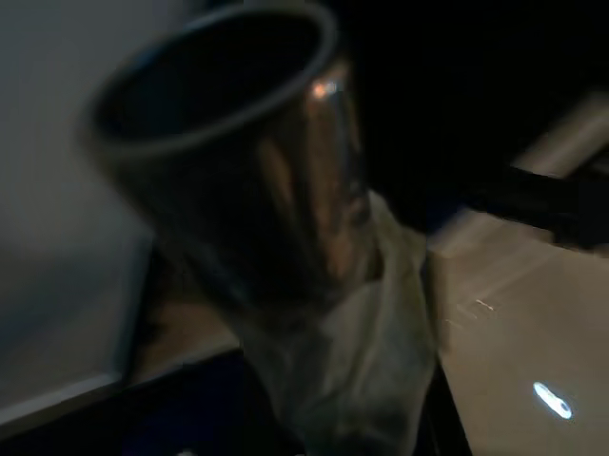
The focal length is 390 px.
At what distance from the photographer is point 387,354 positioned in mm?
72

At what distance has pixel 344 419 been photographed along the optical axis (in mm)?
68

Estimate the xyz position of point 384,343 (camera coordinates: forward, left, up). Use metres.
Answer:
(0.072, -0.014, -0.022)

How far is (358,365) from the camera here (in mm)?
70

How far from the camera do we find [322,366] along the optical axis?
7.2cm

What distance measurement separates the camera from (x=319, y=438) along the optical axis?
70 millimetres

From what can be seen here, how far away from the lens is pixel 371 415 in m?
0.068

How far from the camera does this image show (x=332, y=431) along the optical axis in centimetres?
6.9

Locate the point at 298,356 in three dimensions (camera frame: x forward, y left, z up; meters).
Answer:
(0.075, 0.002, -0.025)

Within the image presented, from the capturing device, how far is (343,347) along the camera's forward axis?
0.071 meters
